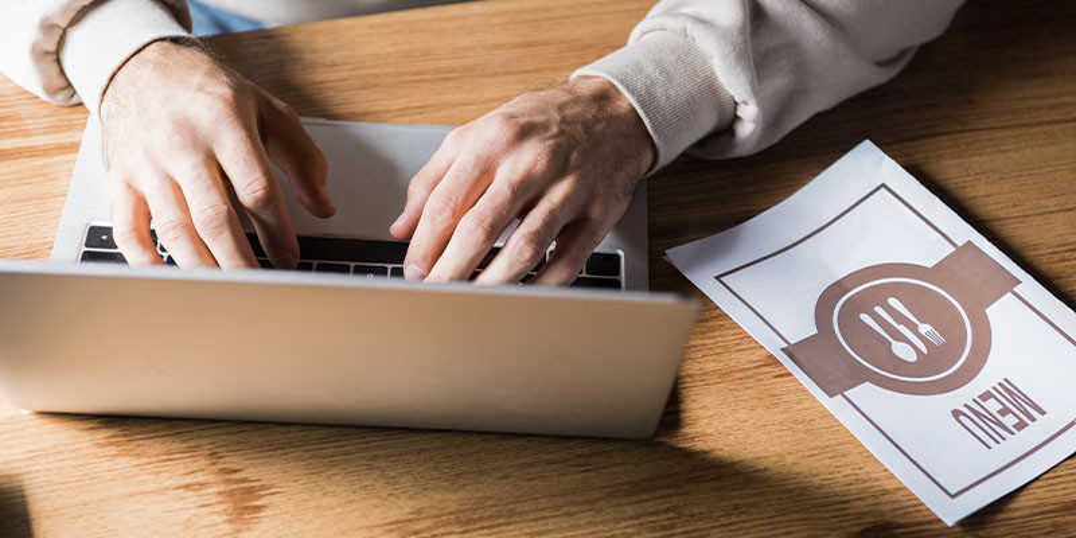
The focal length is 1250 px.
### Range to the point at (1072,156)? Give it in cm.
70.2 centimeters.

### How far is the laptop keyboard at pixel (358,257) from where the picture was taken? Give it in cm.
62.9 centimeters.

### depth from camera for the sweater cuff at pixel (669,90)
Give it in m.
0.677 meters.

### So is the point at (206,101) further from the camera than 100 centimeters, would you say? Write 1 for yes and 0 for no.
0

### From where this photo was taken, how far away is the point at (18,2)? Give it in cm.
69.4 centimeters.

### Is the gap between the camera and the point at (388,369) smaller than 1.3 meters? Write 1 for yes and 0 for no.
1

